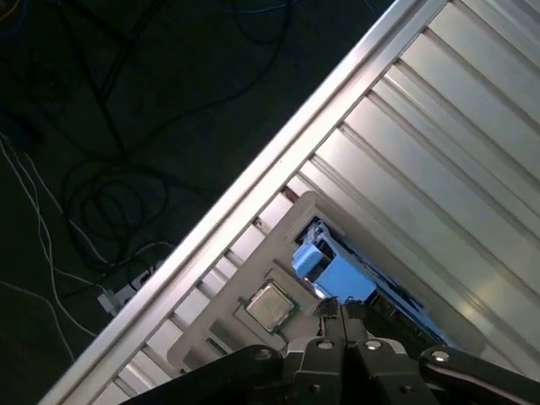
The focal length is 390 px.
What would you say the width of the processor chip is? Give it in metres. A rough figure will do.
Approximately 0.04 meters.

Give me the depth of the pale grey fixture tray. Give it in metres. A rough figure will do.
Approximately 0.34 meters.

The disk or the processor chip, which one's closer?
The disk.

